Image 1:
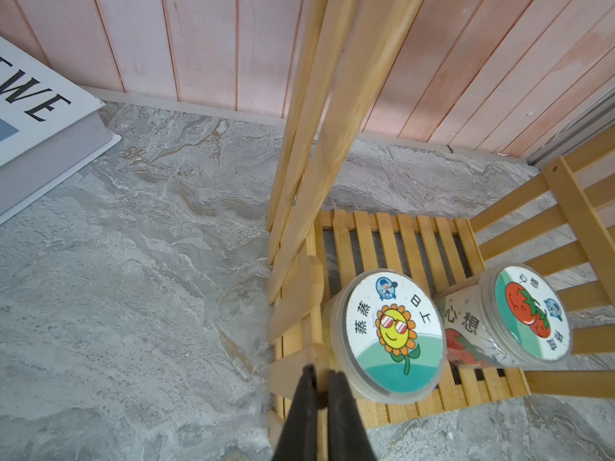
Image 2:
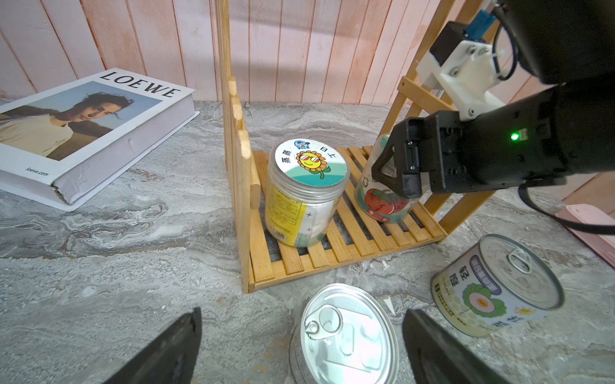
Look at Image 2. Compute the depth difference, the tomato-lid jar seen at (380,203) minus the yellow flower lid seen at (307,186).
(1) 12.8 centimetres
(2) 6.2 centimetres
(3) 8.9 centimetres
3
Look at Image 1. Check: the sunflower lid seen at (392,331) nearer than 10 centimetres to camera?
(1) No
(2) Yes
1
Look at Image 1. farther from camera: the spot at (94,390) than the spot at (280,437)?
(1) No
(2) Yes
2
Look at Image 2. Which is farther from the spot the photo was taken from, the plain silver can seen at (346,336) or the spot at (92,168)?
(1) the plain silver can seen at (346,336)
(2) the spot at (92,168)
2
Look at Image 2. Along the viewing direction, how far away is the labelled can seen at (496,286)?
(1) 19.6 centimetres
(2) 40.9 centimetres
1
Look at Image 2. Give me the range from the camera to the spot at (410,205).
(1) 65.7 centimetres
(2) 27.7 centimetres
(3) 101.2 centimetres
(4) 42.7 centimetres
2
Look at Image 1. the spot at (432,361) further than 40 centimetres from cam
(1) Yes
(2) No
2
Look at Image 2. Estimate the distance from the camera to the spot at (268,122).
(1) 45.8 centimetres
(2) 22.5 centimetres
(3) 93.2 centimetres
1
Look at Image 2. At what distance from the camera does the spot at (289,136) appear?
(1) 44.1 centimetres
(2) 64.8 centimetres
1
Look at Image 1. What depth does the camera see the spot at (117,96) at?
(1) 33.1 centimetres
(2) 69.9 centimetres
1
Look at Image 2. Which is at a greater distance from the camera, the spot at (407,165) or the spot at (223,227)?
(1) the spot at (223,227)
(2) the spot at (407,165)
1
